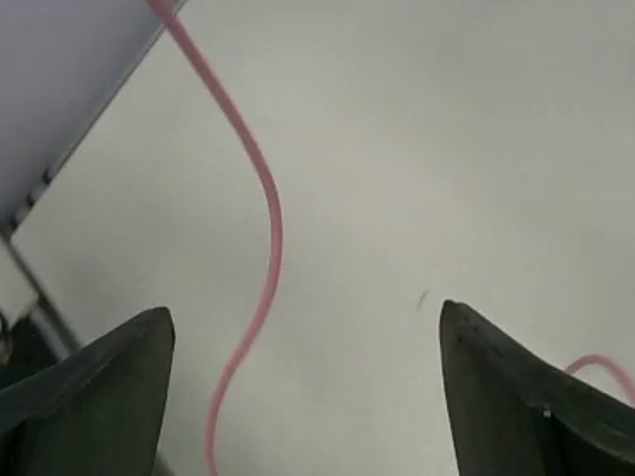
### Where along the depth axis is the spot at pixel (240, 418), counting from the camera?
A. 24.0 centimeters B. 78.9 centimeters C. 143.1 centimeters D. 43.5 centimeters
D.

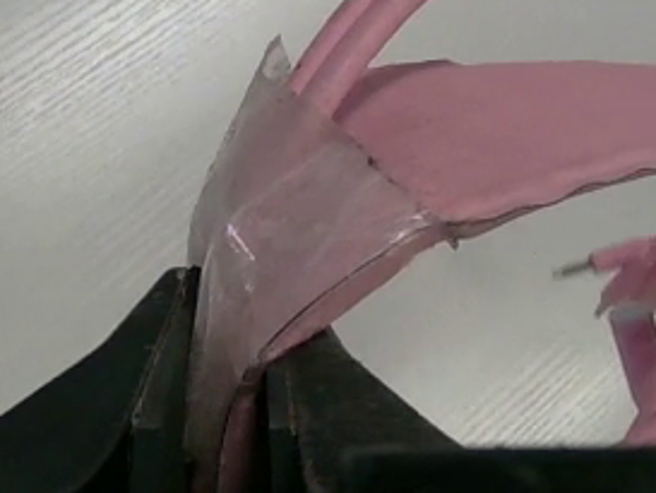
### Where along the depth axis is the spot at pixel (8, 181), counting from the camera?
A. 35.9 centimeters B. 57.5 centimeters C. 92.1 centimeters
A.

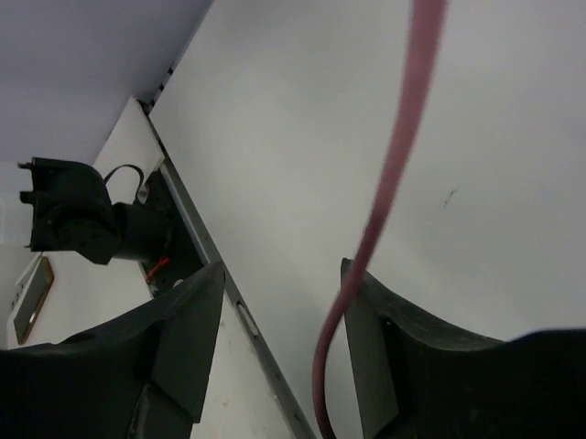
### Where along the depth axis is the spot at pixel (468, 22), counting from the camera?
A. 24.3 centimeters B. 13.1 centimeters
A.

